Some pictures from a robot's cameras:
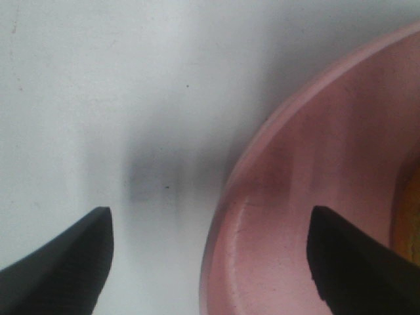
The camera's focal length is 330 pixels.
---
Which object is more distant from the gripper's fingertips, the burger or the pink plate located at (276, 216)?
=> the burger
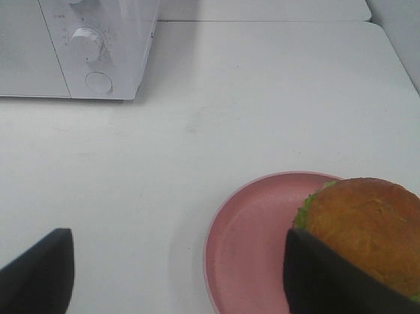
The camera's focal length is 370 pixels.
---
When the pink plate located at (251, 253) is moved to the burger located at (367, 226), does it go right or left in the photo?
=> right
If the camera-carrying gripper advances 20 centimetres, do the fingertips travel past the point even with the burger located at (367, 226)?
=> yes
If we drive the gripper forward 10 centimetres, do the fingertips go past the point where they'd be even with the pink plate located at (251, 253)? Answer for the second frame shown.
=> no
